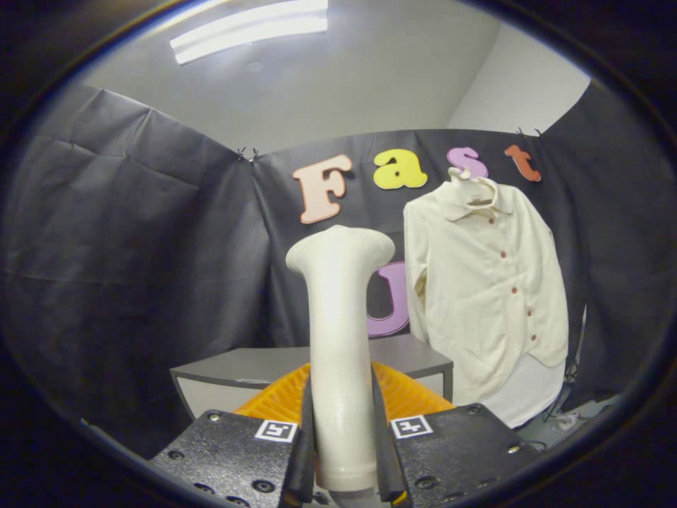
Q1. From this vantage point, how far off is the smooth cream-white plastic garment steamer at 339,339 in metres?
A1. approx. 0.121 meters

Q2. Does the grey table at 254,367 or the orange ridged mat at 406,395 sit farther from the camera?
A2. the grey table

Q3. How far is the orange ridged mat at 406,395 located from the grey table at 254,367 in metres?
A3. approx. 0.411 meters

